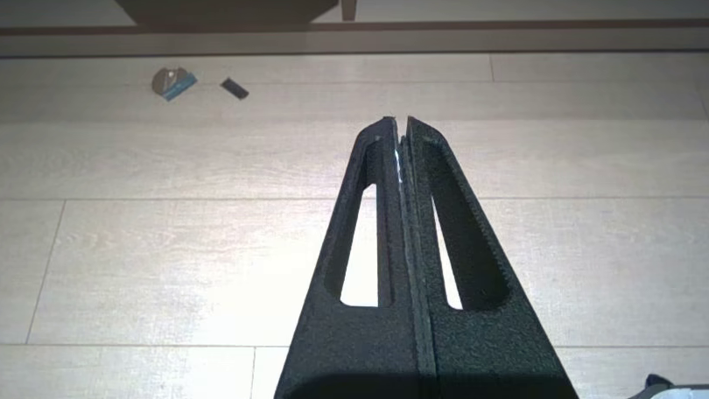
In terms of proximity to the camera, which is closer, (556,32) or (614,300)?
(614,300)

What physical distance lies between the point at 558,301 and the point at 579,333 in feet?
0.145

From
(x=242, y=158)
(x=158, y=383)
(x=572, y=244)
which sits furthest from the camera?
(x=242, y=158)

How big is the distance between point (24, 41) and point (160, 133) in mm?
268

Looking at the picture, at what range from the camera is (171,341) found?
0.705 meters

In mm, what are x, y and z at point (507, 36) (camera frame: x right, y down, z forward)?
(231, -247, 844)

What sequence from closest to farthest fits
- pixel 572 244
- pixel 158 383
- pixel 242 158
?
pixel 158 383 < pixel 572 244 < pixel 242 158

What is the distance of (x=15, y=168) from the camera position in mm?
813

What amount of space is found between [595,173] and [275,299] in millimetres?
471

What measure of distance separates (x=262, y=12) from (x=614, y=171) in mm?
558

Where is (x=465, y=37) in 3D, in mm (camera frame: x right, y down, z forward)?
(168, -247, 848)

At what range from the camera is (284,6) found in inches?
32.95

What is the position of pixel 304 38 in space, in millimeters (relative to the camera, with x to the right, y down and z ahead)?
(-76, -247, 850)

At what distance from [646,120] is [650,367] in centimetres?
35.4

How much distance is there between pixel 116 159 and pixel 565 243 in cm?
63.4

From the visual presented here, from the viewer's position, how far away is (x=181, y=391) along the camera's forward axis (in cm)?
68.0

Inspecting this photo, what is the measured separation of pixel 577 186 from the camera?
30.95 inches

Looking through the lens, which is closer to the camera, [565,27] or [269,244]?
[269,244]

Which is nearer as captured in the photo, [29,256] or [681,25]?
[29,256]

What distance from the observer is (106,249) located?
2.491 ft

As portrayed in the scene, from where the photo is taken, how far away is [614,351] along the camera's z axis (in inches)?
27.33

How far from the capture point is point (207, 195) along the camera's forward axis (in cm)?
79.0

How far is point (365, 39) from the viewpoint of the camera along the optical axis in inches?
33.63
